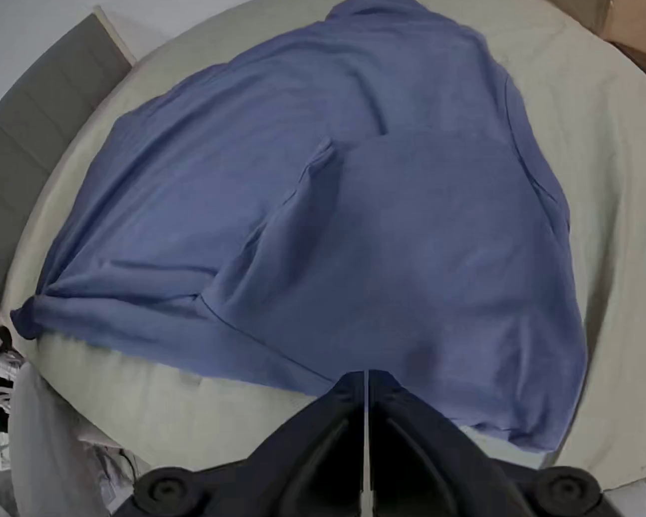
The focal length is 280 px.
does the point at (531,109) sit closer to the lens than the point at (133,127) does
Yes
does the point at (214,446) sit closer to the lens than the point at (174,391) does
Yes
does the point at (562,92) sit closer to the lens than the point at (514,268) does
No
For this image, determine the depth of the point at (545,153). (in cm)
17
